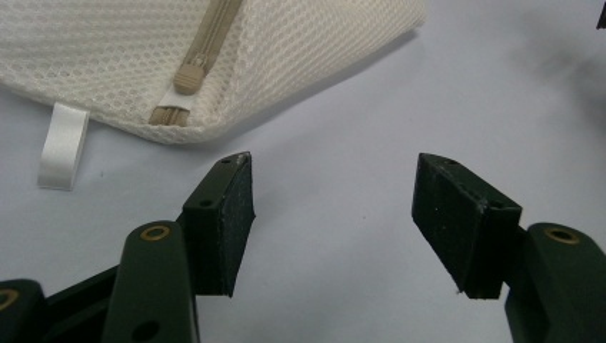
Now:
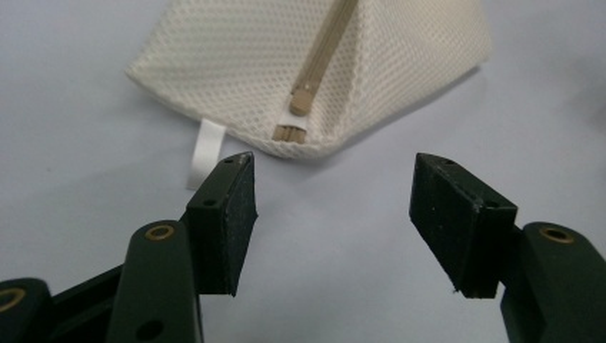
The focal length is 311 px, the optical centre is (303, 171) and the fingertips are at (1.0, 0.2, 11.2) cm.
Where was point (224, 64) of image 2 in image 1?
[83, 37]
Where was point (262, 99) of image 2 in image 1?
[139, 77]
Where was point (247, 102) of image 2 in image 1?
[118, 81]
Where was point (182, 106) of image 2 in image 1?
[23, 89]
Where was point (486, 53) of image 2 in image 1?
[419, 16]
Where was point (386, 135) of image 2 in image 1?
[301, 110]
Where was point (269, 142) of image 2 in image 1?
[144, 126]
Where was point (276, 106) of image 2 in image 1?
[157, 85]
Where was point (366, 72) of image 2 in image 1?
[252, 37]
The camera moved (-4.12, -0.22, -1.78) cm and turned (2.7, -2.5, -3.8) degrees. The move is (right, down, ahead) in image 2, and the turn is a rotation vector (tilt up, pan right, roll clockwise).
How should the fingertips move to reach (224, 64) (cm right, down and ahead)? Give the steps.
Same point in image 1: (83, 37)
Lens distortion: small
With the camera's turn undone = (83, 37) rotated by (-2.7, 2.5, 3.8) degrees = (115, 44)
Parallax in x = 115 - 224 = -109 px
Pixels from centre = 115 - 303 = -188 px
Depth = (focal length · move right - pixels from centre · move ahead) / parallax = (311 · (-4.12) - (-188) · (-1.78)) / (-109) = (-1281.32 - 334.64) / (-109) = -1615.96 / (-109) = 14.8 cm
Right of the camera = (x - centre x) · depth / focal length = (224 - 303) · 14.8 / 311 = -3.8 cm
Down from the camera = (y - centre y) · depth / focal length = (64 - 171) · 14.8 / 311 = -5.1 cm
From the fingertips = (right, down, depth) - fingertips = (-3.8, -5.1, 14.8) - (1.0, 0.2, 11.2) = (-4.8, -5.3, 3.6) cm
Would closing now pinch that exact spot? no
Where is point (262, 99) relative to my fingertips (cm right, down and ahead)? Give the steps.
Same point in image 1: (139, 77)
Lens distortion: small
With the camera's turn undone = (139, 77) rotated by (-2.7, 2.5, 3.8) degrees = (164, 85)
Parallax in x = 164 - 262 = -98 px
Pixels from centre = 164 - 303 = -139 px
Depth = (focal length · move right - pixels from centre · move ahead) / parallax = (311 · (-4.12) - (-139) · (-1.78)) / (-98) = (-1281.32 - 247.42) / (-98) = -1528.74 / (-98) = 15.6 cm
Right of the camera = (x - centre x) · depth / focal length = (262 - 303) · 15.6 / 311 = -2.1 cm
Down from the camera = (y - centre y) · depth / focal length = (99 - 171) · 15.6 / 311 = -3.6 cm
From the fingertips = (right, down, depth) - fingertips = (-2.1, -3.6, 15.6) - (1.0, 0.2, 11.2) = (-3.1, -3.8, 4.4) cm
Would closing now pinch that exact spot? no
